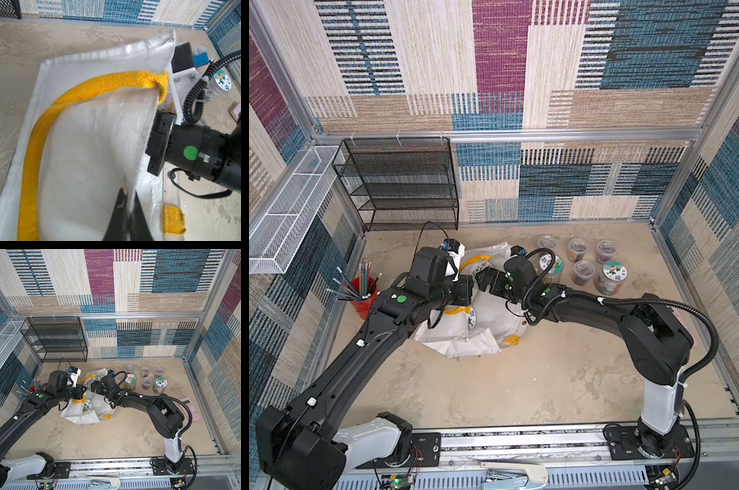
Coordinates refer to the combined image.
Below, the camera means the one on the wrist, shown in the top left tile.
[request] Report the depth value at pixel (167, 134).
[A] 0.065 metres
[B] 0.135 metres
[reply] B
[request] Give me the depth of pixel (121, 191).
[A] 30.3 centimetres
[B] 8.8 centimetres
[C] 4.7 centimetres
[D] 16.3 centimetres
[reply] B
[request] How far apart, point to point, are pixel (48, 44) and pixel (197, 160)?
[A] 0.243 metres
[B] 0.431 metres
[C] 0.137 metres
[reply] B
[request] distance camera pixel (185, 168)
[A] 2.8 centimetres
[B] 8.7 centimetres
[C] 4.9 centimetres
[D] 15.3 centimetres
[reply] D
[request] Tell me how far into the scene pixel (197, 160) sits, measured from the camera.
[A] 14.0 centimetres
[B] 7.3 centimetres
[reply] A
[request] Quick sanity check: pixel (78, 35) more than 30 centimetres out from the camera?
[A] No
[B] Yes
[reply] B
